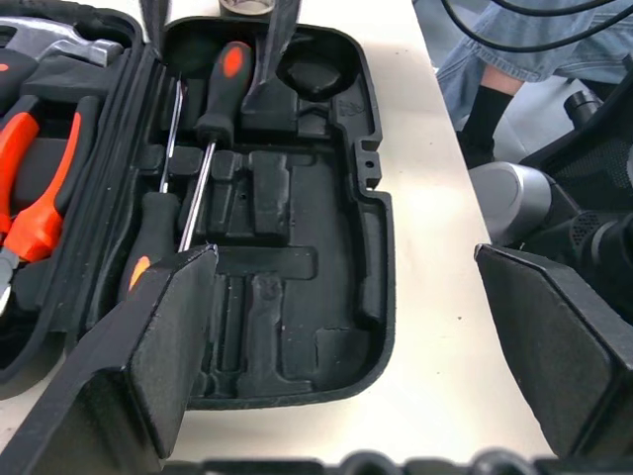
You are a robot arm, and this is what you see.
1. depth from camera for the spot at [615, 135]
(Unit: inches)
19.7
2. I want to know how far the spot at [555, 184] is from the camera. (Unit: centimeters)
38.9
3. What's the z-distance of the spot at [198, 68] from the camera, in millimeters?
255
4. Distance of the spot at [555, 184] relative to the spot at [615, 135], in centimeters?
20.2
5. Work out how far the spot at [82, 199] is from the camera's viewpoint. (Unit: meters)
0.186
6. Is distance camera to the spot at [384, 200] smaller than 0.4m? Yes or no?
yes
